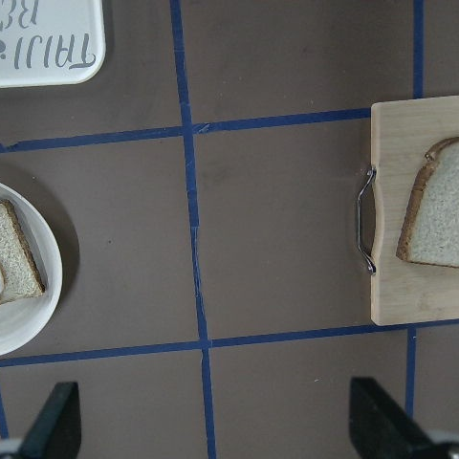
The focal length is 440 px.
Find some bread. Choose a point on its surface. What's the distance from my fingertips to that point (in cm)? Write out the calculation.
Where the fingertips would meet: at (211, 389), depth ≈ 16.0 cm
Bread: at (441, 234), depth ≈ 45.4 cm
Forward = object depth − fingertip depth = 45.4 − 16.0 = 29.4 cm
Right of the fingertips ≈ 25.7 cm
Down from the fingertips ≈ -5.2 cm
Total distance = √(forward² + right² + down²) = √(29.4² + 25.7² + (-5.2)²) = 39.4 cm
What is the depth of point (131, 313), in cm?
49.6
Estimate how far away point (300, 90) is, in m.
0.448
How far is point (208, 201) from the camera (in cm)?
47.1
